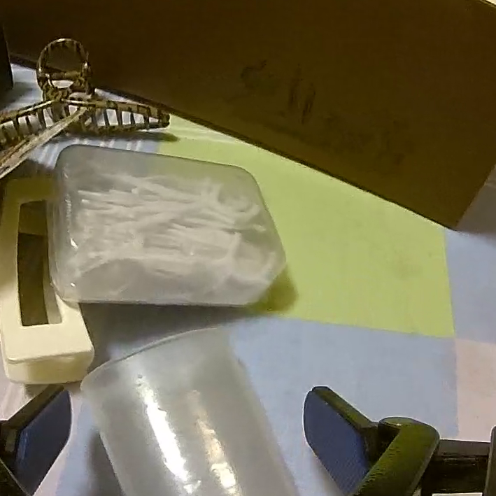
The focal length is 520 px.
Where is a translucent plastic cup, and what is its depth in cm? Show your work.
Location: (190, 445)
Edges: (119, 481), (266, 419)
Size in the image = √((266 − 119)² + (481 − 419)²) = 160 px
True size ≈ 5.3 cm
Distance = focal length × true size / size in the image = 520 × 5.3 / 160 = 17.2 cm
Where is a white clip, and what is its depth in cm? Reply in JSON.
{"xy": [43, 353], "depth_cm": 17.2}
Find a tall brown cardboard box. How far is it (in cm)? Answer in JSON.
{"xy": [338, 5], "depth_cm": 17.9}
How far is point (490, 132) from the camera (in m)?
0.182
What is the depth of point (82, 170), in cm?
18.8
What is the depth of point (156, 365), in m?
0.171
